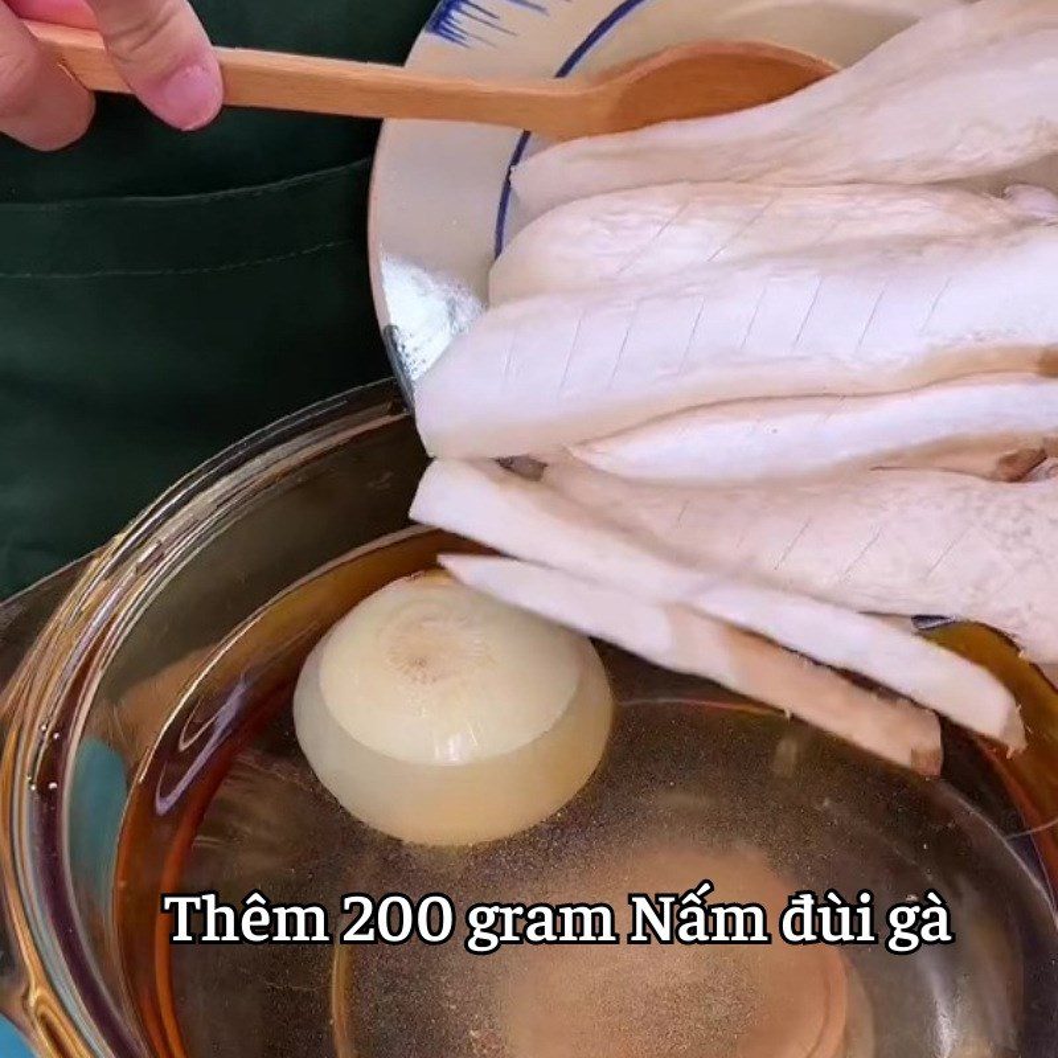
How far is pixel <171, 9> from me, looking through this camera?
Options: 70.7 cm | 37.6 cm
37.6 cm
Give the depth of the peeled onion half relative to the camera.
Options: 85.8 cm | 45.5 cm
45.5 cm
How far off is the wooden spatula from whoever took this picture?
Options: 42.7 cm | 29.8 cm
42.7 cm
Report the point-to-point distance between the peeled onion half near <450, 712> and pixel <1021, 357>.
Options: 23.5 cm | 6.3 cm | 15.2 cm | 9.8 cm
15.2 cm
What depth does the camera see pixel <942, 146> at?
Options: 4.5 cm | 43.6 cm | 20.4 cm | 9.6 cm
43.6 cm
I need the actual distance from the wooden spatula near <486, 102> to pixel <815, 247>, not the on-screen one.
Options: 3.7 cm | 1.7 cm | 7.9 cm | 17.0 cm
7.9 cm
